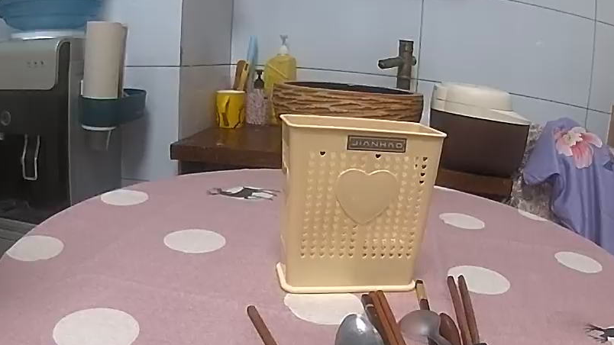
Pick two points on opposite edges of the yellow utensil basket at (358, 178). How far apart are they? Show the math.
True span ~ 13.1 cm
Opposite edges: (284, 203), (428, 207)
Apparent span = sqrt((428 - 284)**2 + (207 - 203)**2) = 144 px
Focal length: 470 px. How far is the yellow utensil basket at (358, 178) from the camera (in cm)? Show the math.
Distance = focal length * true span / apparent span = 470 * 13.1 / 144 = 42.8 cm
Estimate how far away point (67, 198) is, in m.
0.964
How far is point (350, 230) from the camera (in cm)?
41.2
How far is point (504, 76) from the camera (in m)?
1.276
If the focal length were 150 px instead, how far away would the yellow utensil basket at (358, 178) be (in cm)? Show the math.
Distance = focal length * true span / apparent span = 150 * 13.1 / 144 = 13.6 cm
